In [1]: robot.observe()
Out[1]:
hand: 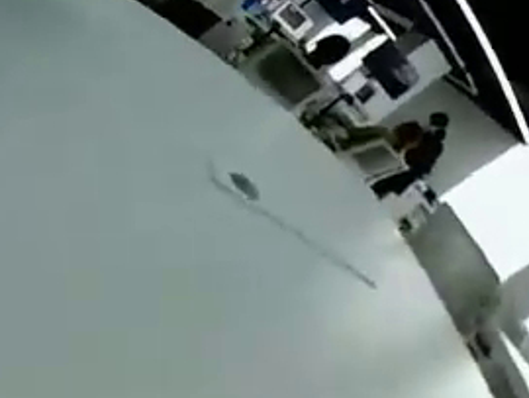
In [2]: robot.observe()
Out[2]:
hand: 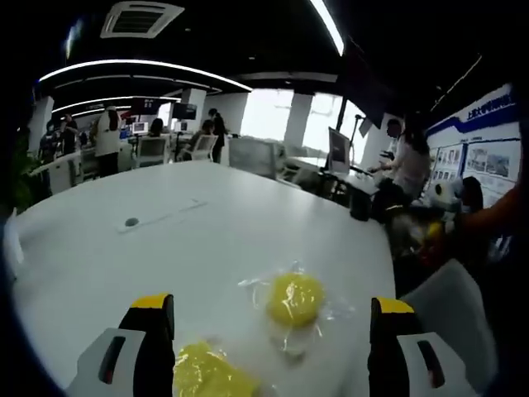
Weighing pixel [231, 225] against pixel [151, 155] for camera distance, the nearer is pixel [231, 225].
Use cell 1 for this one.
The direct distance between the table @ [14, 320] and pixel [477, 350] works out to 240.1 cm.
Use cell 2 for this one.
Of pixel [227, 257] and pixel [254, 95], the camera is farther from pixel [254, 95].
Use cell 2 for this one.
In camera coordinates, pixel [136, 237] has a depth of 29.2 cm.
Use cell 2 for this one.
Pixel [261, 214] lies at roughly 51.3 cm from the camera.
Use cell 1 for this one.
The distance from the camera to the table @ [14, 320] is 14.7 cm.
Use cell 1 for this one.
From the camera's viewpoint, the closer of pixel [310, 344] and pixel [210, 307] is pixel [210, 307].
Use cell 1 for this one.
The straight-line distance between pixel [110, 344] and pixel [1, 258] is 6.8 cm.
